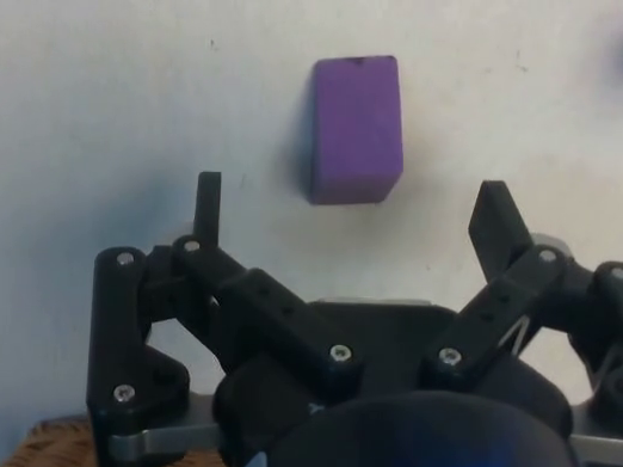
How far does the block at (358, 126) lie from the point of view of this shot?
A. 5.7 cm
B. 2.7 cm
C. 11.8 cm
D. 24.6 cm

D

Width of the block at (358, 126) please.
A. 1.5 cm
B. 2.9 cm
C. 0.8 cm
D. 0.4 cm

B

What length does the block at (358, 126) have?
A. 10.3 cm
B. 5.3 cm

B

